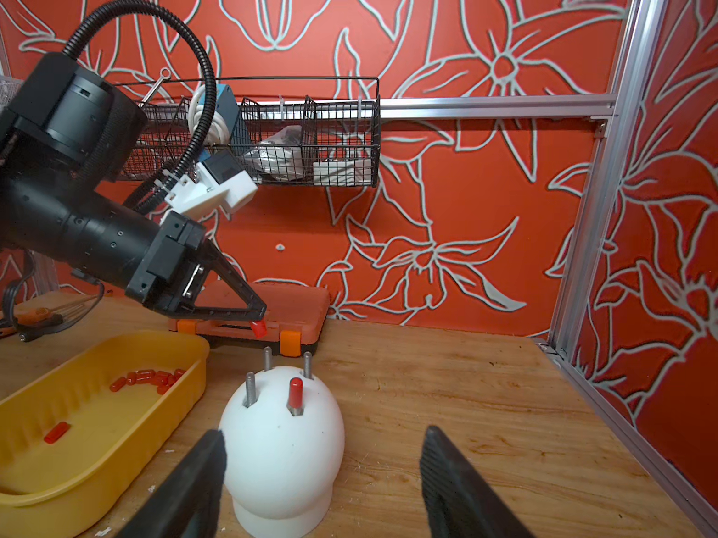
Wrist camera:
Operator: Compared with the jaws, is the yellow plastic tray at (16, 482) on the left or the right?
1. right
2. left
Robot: 2.
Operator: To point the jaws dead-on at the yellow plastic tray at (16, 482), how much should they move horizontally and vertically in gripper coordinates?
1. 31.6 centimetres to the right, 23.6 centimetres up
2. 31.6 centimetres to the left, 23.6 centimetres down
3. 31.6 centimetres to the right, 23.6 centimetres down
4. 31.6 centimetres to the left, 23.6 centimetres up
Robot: 2.
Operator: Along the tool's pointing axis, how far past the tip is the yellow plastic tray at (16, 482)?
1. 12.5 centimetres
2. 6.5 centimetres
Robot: 1.
